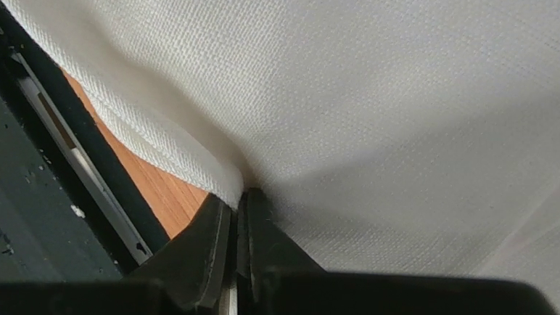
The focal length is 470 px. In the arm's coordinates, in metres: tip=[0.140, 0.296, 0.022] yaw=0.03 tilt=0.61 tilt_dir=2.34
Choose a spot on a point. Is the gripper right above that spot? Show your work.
Point: at (239, 209)
Spot straight below the gripper: (240, 185)
Gap right in the image ≈ 0.014 m
Gap up in the image ≈ 0.013 m (measured in the arm's xy plane; from this camera angle, the point appears below the landing spot)
Image right, in the arm's axes = (cos(yaw), sin(yaw)) = (cos(0.03), sin(0.03)) = (1.000, 0.030)
Image up, in the arm's axes = (-sin(yaw), cos(yaw)) = (-0.030, 1.000)
Move = gap right × image right + gap up × image up = 0.014 × (1.000, 0.030) + 0.013 × (-0.030, 1.000) = (0.014, 0.013) m
Goal = tip + move = (0.140, 0.296) + (0.014, 0.013) = (0.154, 0.309) m
Distance to move = √(0.014² + 0.013²) = 0.019 m
Lined up (within 0.02 m)? 0.019 < 0.02, so yes
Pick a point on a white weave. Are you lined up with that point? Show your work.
White weave: at (385, 45)
Spot straight below the gripper: (240, 185)
Gap right in the image ≈ 0.043 m
Gap up in the image ≈ 0.053 m
Image right, in the arm's axes = (cos(yaw), sin(yaw)) = (cos(0.03), sin(0.03)) = (1.000, 0.030)
Image up, in the arm's axes = (-sin(yaw), cos(yaw)) = (-0.030, 1.000)
Move = gap right × image right + gap up × image up = 0.043 × (1.000, 0.030) + 0.053 × (-0.030, 1.000) = (0.041, 0.054) m
Goal = tip + move = (0.140, 0.296) + (0.041, 0.054) = (0.181, 0.350) m
Distance to move = √(0.041² + 0.054²) = 0.068 m
Lined up (within 0.02 m)? 0.068 ≥ 0.02, so no
